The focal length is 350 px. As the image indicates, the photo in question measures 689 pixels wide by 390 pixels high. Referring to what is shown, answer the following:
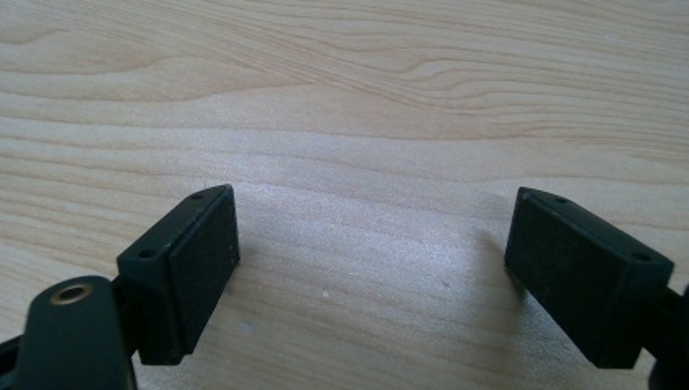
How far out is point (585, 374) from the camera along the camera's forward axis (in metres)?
0.088

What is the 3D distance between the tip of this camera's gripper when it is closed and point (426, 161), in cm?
2.6

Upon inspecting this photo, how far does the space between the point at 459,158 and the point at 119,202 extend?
0.110m

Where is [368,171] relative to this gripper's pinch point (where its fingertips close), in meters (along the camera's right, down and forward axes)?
(-0.001, -0.014, 0.002)

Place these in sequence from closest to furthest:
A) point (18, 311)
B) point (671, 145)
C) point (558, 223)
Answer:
point (558, 223)
point (18, 311)
point (671, 145)

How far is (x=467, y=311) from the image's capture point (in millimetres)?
95

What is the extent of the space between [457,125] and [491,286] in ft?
0.182

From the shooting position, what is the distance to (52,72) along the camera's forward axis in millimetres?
135

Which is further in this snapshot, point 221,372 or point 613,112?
point 613,112

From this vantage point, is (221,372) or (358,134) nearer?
(221,372)

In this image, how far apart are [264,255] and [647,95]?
14.9cm

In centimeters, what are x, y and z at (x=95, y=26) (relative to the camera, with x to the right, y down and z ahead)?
(-10.4, -7.0, 14.7)

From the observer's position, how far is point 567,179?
11.4cm

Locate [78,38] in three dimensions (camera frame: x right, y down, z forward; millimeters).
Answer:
(-109, -64, 144)

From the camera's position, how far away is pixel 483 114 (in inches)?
4.94

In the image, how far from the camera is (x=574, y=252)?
6.7 centimetres

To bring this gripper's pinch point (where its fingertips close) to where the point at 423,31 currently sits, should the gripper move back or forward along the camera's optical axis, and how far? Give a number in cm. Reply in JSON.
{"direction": "forward", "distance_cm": 3.3}

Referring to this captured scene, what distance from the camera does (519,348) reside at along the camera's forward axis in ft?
0.299

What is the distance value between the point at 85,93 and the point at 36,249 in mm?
61

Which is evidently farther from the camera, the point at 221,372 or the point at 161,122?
the point at 161,122

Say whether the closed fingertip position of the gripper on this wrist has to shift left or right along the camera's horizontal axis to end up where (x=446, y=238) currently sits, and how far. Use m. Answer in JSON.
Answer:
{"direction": "right", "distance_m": 0.021}

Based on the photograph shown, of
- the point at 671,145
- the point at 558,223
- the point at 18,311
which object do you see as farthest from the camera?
the point at 671,145

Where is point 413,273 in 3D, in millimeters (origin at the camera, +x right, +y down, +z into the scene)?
(20, 22, 100)

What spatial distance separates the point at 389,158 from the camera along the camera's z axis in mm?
117

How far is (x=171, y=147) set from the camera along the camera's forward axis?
4.70 inches

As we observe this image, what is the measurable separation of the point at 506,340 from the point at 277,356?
60 mm

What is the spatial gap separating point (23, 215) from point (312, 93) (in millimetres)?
100
